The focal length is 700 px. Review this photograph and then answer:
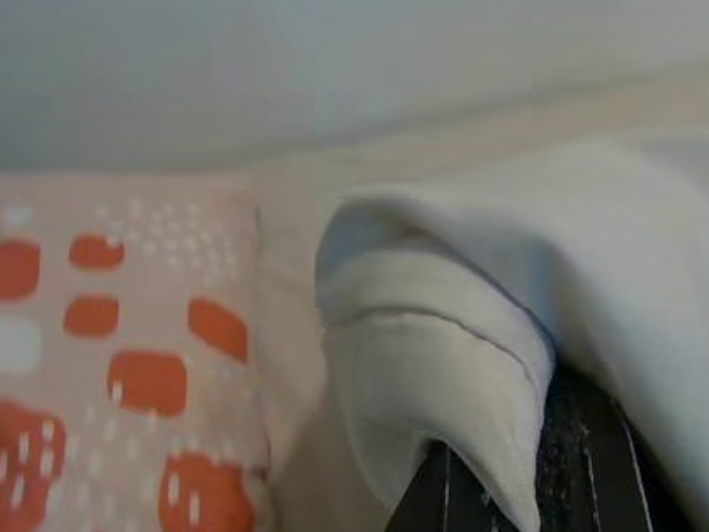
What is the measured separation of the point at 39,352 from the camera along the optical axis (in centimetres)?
48.2

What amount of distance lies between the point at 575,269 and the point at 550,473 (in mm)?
25

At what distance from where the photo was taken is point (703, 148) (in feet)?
0.391

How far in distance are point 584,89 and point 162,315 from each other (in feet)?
2.224

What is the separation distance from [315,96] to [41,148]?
1.118 feet

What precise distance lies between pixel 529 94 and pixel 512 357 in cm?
92.9

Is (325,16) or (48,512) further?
(325,16)

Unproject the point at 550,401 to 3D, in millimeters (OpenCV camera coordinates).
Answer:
(23, 16, 78)

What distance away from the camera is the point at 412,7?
855 mm

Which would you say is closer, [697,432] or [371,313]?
[697,432]

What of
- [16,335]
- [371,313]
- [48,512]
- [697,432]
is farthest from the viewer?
[16,335]

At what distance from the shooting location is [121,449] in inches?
17.35

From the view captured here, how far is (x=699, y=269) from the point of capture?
0.087m

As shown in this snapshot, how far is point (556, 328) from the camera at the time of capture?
8.3 centimetres

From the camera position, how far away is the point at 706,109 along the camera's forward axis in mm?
849

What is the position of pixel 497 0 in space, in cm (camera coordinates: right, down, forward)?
(18.1, -33.3, 86.4)

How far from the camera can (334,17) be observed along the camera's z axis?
2.794 feet

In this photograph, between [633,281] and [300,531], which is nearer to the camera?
[633,281]

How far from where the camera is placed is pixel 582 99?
923mm

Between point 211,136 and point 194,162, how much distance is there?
0.141 ft

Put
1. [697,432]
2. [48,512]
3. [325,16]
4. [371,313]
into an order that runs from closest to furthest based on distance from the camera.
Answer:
[697,432], [371,313], [48,512], [325,16]

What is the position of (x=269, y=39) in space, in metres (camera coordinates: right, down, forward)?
(-0.100, -0.272, 0.858)

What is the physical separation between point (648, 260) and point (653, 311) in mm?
11
